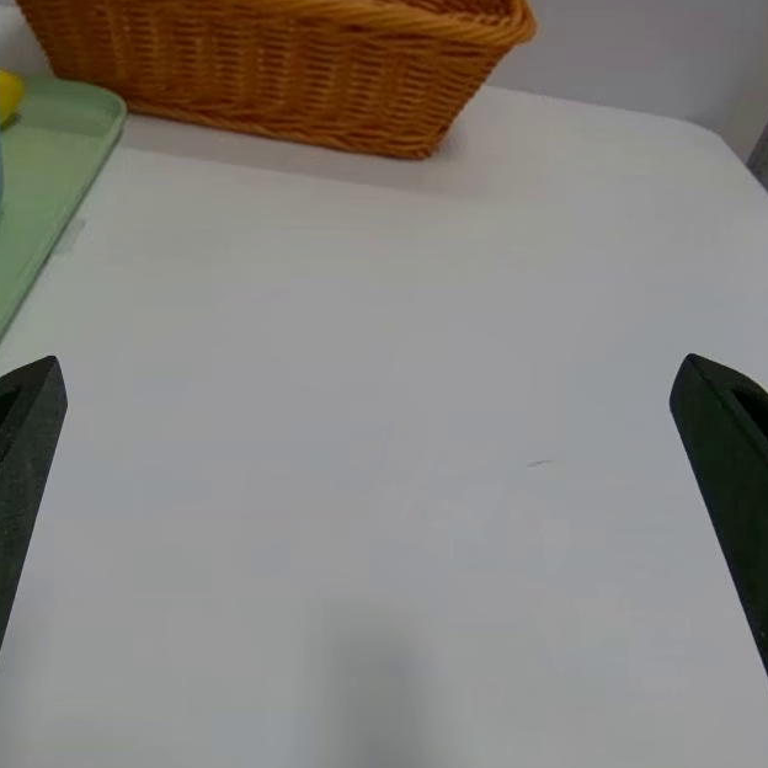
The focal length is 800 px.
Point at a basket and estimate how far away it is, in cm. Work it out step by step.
Position in the image: (336, 58)
Endpoints: (51, 63), (496, 63)
Apparent size = 496 - 51 = 445 px
True size ~ 24.4 cm
Depth = focal length * true size / apparent size = 800 * 24.4 / 445 = 43.9 cm
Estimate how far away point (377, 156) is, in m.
0.463
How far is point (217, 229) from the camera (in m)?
0.377
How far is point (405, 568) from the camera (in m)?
0.242
